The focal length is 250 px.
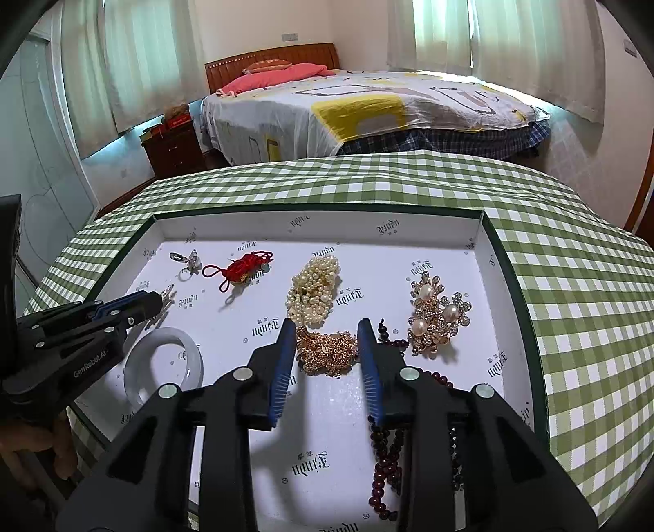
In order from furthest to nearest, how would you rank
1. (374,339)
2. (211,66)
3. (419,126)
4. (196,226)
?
(211,66), (419,126), (196,226), (374,339)

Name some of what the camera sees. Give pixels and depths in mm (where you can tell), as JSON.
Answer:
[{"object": "tray", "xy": [510, 286], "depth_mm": 122}, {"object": "dark red bead strand", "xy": [384, 457]}]

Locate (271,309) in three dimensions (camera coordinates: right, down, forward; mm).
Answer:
(-38, 31, 169)

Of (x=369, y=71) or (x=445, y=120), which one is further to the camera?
(x=369, y=71)

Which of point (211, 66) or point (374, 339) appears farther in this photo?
point (211, 66)

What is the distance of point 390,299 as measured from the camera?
164mm

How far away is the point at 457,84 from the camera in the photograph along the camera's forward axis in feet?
3.039

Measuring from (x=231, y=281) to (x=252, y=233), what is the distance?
5.3 cm

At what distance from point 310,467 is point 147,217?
38.8cm

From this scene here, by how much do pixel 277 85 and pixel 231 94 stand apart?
35.4 centimetres

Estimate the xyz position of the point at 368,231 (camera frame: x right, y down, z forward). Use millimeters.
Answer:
(34, -26, 199)

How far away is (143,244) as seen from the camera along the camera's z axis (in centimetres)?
22.2

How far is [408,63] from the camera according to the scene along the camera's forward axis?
1372 millimetres

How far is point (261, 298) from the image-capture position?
6.97 inches

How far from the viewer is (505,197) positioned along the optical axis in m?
0.232

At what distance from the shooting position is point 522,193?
10.85 inches

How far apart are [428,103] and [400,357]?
2.059 ft

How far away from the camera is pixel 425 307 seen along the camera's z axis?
0.434 ft
